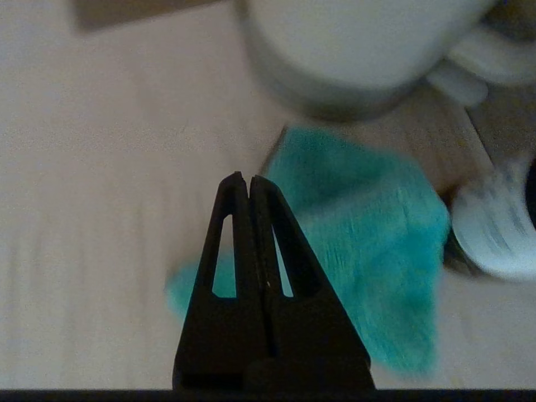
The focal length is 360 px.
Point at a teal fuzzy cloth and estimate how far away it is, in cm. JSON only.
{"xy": [368, 208], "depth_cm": 20.1}
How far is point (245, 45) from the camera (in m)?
0.28
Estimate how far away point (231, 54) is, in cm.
27.5
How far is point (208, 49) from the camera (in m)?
0.28
